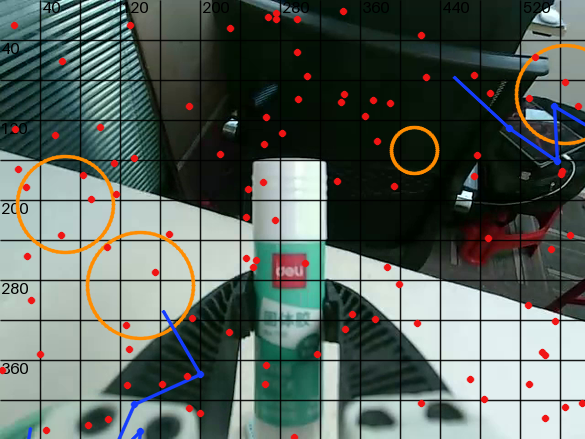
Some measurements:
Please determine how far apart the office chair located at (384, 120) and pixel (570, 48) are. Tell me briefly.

My estimate is 157.0 centimeters.

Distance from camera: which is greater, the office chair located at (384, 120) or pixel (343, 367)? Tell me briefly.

The office chair located at (384, 120), it's more distant.

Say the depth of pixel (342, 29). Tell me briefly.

Approximately 63.8 centimeters.

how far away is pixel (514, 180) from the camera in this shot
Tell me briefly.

129.5 centimeters, roughly.

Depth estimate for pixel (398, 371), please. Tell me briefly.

Approximately 9.0 centimeters.

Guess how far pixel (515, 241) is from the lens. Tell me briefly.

Close to 155.1 centimeters.

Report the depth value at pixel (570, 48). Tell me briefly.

Depth: 181.1 centimeters.

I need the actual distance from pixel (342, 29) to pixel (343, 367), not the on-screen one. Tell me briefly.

63.8 centimeters

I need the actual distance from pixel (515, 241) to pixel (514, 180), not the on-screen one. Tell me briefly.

35.3 centimeters or so.

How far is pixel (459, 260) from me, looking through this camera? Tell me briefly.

163.0 centimeters from the camera.

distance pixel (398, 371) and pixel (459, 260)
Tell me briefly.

Approximately 165.8 centimeters.

